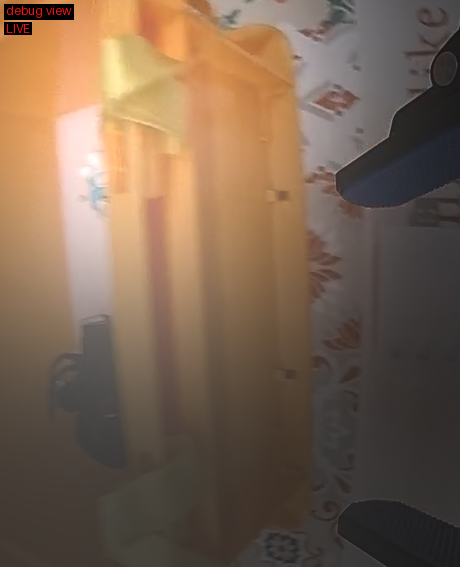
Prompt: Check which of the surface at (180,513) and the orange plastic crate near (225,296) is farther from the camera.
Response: the orange plastic crate near (225,296)

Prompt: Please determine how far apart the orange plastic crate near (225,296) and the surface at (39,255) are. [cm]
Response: 16.4 cm

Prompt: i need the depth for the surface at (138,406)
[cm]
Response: 14.8 cm

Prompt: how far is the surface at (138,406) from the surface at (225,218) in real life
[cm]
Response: 9.8 cm

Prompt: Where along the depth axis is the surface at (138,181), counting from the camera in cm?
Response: 14.2 cm

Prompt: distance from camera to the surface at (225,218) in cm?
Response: 21.6 cm

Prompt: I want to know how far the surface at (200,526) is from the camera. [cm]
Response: 17.4 cm

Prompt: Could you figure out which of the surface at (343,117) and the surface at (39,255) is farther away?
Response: the surface at (39,255)

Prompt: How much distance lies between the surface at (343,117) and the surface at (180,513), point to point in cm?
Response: 20.9 cm

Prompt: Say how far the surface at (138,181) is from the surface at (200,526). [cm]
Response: 12.8 cm

